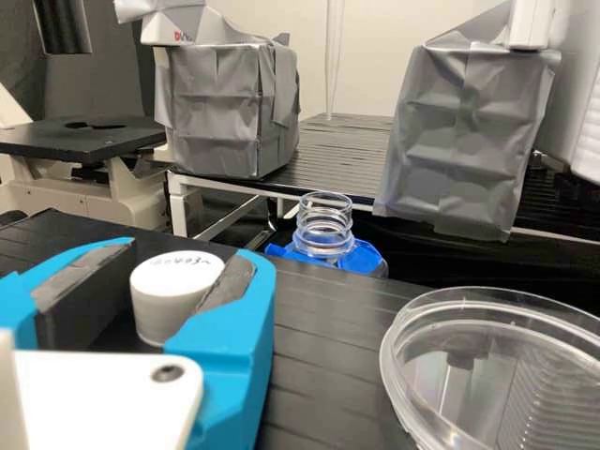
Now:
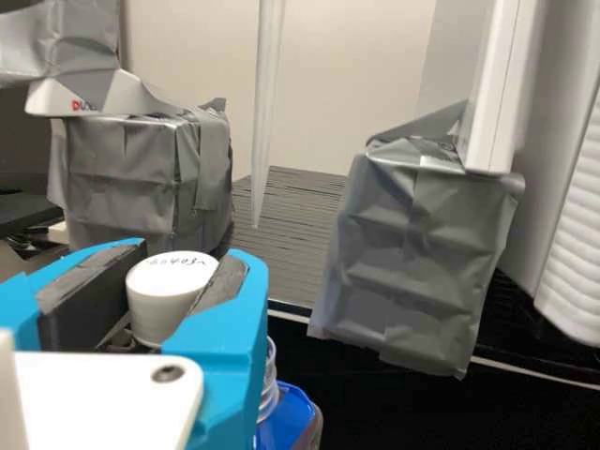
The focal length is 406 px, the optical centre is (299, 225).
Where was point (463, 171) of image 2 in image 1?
[507, 50]
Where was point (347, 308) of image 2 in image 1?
[406, 186]
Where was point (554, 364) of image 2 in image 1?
[591, 229]
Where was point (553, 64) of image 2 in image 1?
out of view
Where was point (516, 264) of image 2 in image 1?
[555, 141]
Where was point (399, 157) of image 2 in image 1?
[452, 46]
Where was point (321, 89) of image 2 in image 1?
[372, 31]
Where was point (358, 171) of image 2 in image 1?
[416, 62]
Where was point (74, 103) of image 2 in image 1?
[176, 34]
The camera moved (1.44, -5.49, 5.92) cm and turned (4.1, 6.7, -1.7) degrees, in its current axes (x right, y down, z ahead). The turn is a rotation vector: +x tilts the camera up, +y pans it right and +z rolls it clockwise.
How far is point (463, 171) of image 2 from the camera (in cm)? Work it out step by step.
Match in image 1: (507, 50)
Lens distortion: small
Without the rotation = (507, 50) rotated by (-4.1, -6.7, 1.7) degrees = (450, 96)
Parallax in y = 96 - 171 = -75 px
Pixels from centre = 96 - 225 = -129 px
Depth = (focal length · move down - pixels from centre · move ahead) / parallax = (406 · (-5.49) - (-129) · 5.92) / (-75) = (-2228.94 - (-763.68)) / (-75) = -1465.26 / (-75) = 19.5 cm
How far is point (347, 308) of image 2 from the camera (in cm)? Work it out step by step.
Match in image 1: (406, 186)
Lens distortion: small
Without the rotation = (406, 186) rotated by (-4.1, -6.7, 1.7) degrees = (357, 218)
Parallax in y = 218 - 308 = -90 px
Pixels from centre = 218 - 225 = -7 px
Depth = (focal length · move down - pixels from centre · move ahead) / parallax = (406 · (-5.49) - (-7) · 5.92) / (-90) = (-2228.94 - (-41.44)) / (-90) = -2187.5 / (-90) = 24.3 cm
